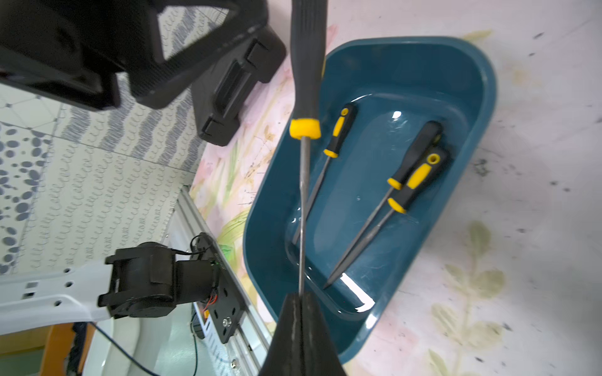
Input: Next, the distance between the point at column 260, row 12 and the point at column 361, row 259. Report lengths in millimetres. Return JSON.
Output: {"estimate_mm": 204}
Input: What's the z-distance of the point at column 534, row 217 from the camera? Report lengths in millimetres. Return JSON.
Output: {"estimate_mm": 144}
Input: Can you estimate how far the point at column 328, row 349 is from the point at column 298, row 103? Report lengths in millimetres. Return JSON.
Output: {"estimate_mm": 79}
Input: In this picture, how far from the camera is the point at column 260, row 12? Report lengths in millimetres. Return JSON.
Output: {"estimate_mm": 107}
Input: In three-dimensional space, how far apart are the point at column 534, row 217 and the point at column 317, row 187? Report lengths in millimetres. Return JSON.
Output: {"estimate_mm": 184}
Input: Is the point at column 317, row 187 or the point at column 298, row 103 the nearer one? Return JSON.
Output: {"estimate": "point at column 298, row 103"}
Input: Hey, which is nearer the camera, the point at column 328, row 349 or the point at column 361, row 259? Return JSON.
Output: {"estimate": "point at column 328, row 349"}
Input: what is distance of the point at column 330, row 345 to the camera
Report lengths in millimetres. Return JSON.
Output: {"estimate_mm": 66}
